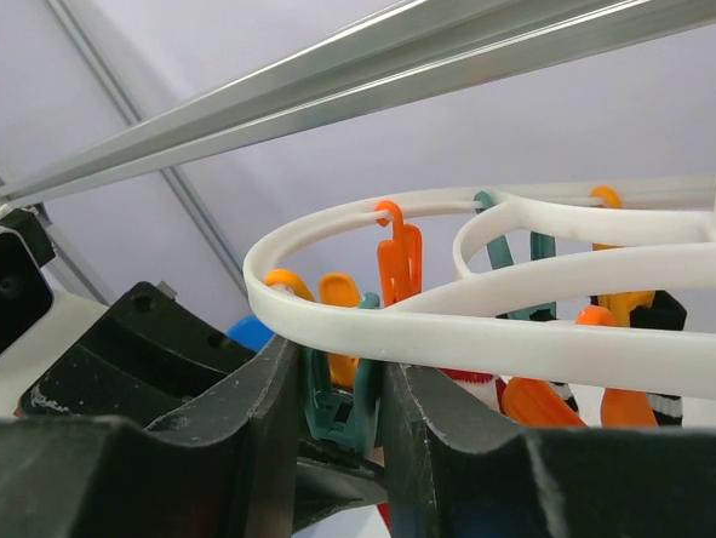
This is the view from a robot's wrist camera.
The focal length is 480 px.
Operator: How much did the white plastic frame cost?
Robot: The photo can't tell its price.
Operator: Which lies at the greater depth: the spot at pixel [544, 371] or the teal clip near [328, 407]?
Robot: the teal clip near [328, 407]
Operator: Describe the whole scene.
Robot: A white plastic frame with curved bars carries several orange, yellow and teal clips, with dark gripper jaws close to it in the foreground. Black equipment is on the left and a shiny metal rail crosses the top. The background is a pale, plain surface with thin metal strips on the left.
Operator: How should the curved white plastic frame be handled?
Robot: Gently, without bending or twisting it.
